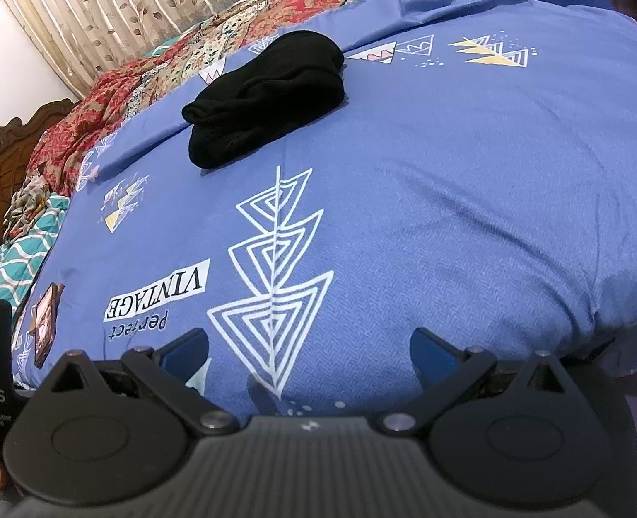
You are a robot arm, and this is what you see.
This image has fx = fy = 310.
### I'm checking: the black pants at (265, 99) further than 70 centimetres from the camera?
No

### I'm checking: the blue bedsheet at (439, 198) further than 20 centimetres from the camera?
No

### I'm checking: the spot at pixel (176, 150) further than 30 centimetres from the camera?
Yes

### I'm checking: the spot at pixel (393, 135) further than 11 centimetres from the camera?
Yes

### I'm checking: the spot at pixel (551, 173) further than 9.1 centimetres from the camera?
Yes

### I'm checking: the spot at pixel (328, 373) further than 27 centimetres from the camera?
No

